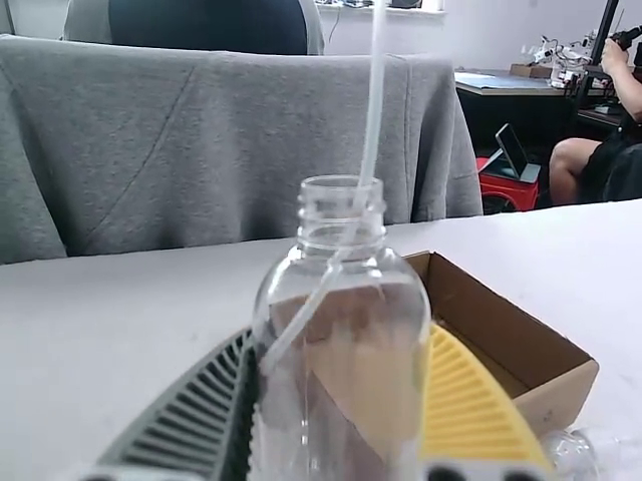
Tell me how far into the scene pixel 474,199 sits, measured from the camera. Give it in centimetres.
57.7

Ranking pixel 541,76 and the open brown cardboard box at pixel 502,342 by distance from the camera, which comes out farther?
pixel 541,76

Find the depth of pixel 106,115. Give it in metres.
0.395

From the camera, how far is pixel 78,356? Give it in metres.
0.322

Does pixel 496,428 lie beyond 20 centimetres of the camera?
no

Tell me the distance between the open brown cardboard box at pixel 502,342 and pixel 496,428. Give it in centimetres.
24.4

